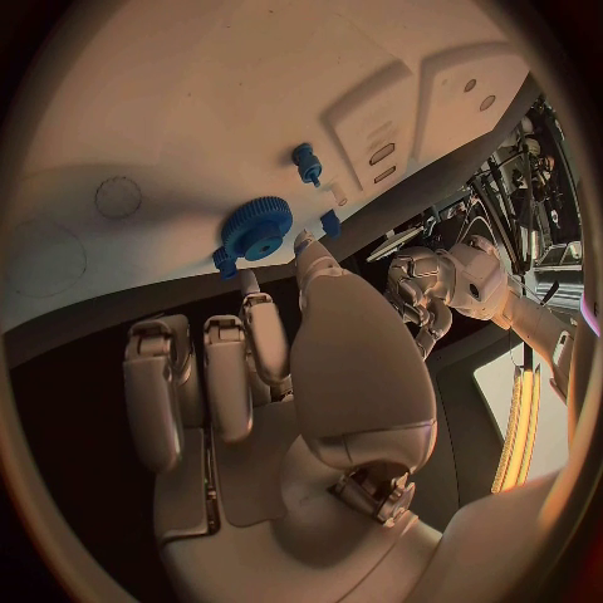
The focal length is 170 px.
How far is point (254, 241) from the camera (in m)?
0.122
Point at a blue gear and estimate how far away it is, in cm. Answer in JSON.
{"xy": [258, 226], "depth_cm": 12.0}
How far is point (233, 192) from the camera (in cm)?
9.4
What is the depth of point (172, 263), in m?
0.120
